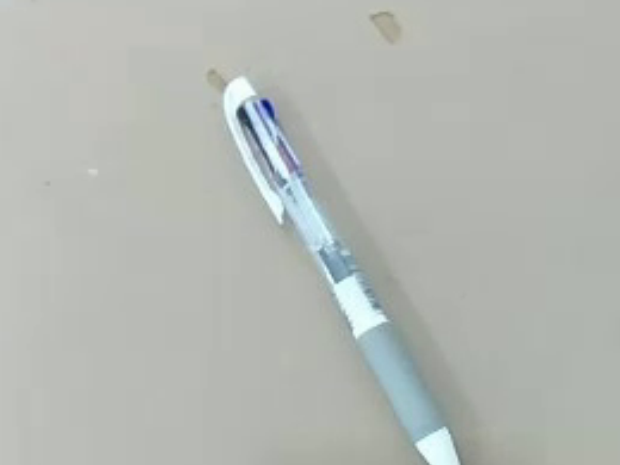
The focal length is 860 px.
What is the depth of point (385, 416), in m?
0.251
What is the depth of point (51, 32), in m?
0.284
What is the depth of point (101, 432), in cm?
26.3
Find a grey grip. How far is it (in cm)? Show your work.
Location: (380, 346)
Endpoints: (372, 329), (428, 434)
Apparent size = √((428 − 372)² + (434 − 329)²) = 119 px
True size ≈ 3.4 cm
Distance = focal length × true size / apparent size = 860 × 3.4 / 119 = 24.6 cm
